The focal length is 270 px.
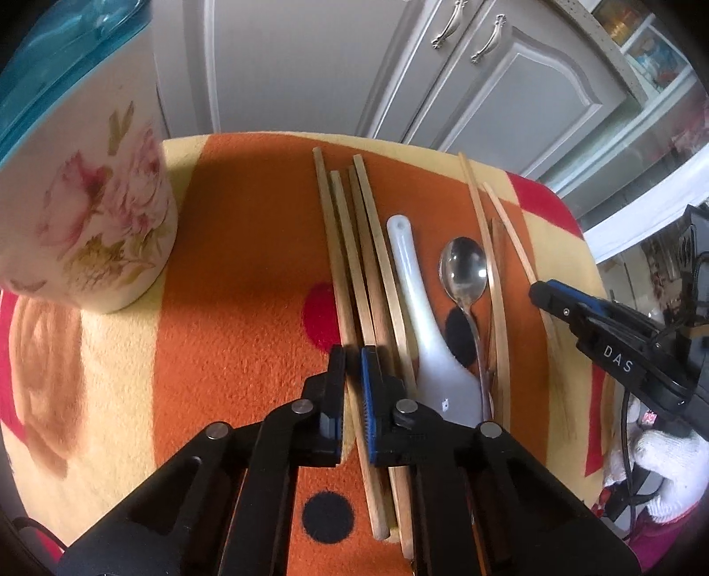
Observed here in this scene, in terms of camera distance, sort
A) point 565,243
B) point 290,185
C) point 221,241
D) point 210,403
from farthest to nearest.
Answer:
point 565,243
point 290,185
point 221,241
point 210,403

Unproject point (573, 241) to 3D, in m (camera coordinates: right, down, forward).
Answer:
(0.245, -0.054, 0.224)

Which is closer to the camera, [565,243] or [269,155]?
[269,155]

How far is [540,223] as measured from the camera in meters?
0.211

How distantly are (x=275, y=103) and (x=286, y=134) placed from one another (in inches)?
10.78

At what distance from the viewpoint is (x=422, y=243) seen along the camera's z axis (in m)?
0.164

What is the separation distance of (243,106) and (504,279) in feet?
1.429

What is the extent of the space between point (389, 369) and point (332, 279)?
0.054 metres

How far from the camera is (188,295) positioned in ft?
0.398

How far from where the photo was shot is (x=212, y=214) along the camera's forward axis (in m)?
0.137

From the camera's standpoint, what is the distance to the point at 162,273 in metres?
0.120

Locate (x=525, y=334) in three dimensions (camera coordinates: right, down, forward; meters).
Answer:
(0.125, 0.032, 0.165)

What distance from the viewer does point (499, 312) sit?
14.9 centimetres

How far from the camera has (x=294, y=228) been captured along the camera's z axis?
14.6cm

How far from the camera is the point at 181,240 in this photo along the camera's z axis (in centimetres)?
12.8

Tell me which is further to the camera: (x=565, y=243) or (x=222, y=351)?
(x=565, y=243)

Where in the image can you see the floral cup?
[89, 213]
